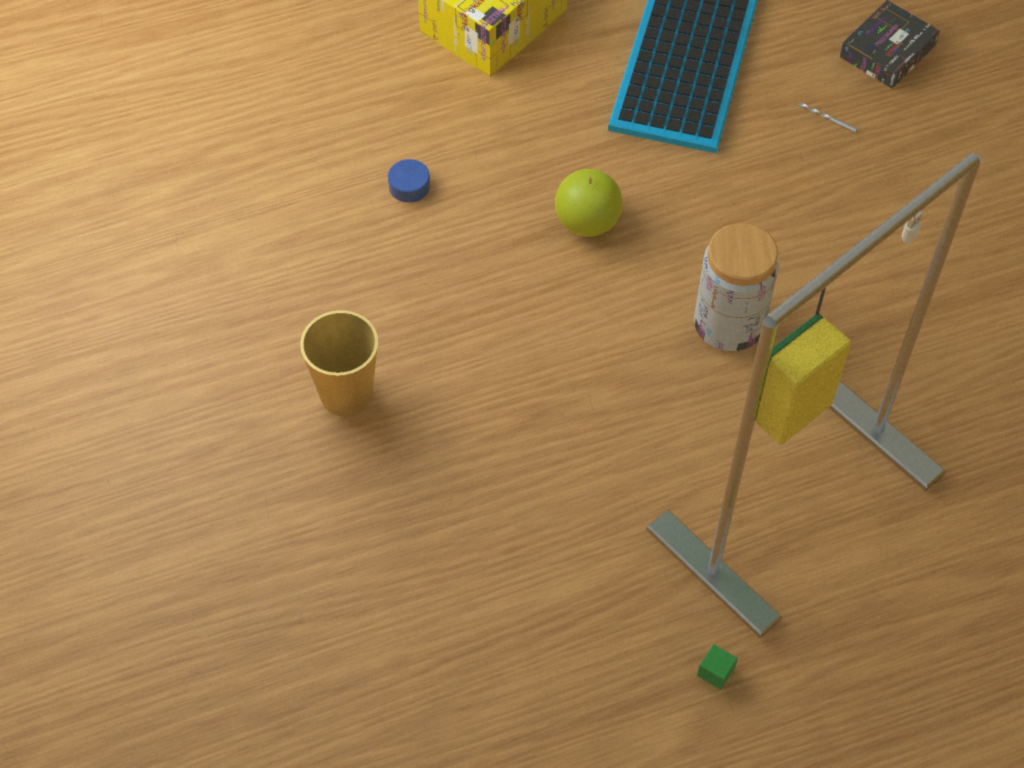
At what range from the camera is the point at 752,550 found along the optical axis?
1.779 metres

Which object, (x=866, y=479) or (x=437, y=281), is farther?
(x=437, y=281)

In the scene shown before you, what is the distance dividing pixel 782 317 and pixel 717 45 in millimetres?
820

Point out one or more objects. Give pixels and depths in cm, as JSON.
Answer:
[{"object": "jar", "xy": [736, 286], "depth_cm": 180.4}, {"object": "cube", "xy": [717, 666], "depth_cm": 168.3}]

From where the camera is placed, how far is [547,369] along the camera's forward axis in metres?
1.892

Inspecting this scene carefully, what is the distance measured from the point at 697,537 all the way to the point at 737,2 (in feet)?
2.402

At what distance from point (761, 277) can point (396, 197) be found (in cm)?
45.2

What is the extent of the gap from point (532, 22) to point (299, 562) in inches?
29.18

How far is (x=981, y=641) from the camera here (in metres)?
1.727

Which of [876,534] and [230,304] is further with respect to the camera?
[230,304]

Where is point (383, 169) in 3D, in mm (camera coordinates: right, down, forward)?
(-148, -247, 2035)

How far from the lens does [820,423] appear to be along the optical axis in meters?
1.858

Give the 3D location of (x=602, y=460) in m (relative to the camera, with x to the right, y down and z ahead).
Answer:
(0.094, 0.079, 1.833)

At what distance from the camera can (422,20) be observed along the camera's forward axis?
2.126 m

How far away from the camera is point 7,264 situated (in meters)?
1.962

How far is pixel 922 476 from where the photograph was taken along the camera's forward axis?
181.1 centimetres

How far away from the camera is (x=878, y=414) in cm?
181.4

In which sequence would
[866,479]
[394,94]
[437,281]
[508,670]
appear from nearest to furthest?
[508,670]
[866,479]
[437,281]
[394,94]
